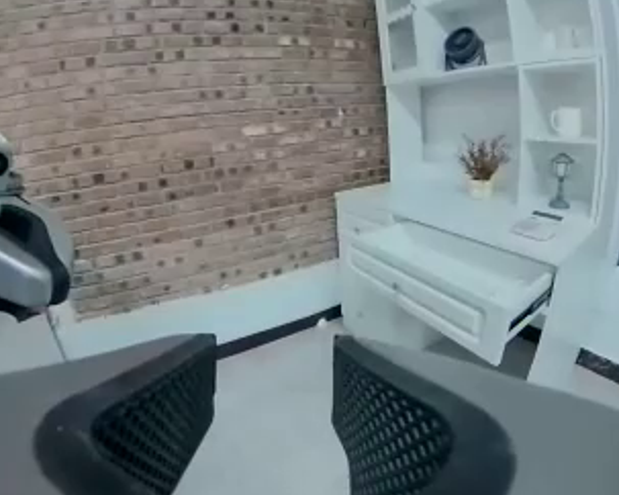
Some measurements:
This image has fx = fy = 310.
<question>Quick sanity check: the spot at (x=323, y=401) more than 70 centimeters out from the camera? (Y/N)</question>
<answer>Y</answer>
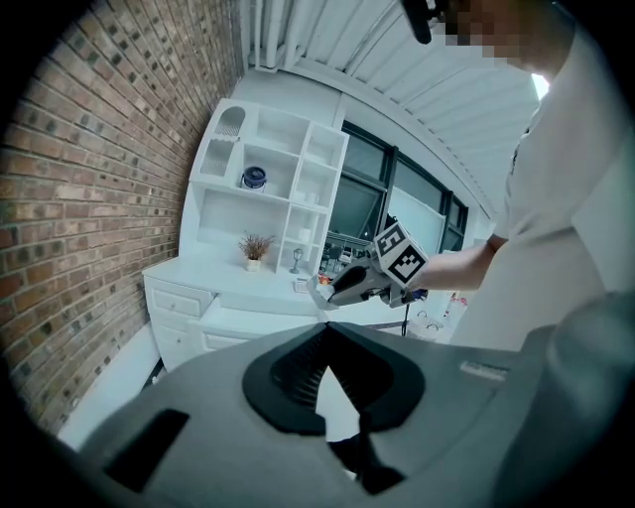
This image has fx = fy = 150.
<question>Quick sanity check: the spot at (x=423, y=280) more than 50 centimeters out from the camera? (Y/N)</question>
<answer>N</answer>
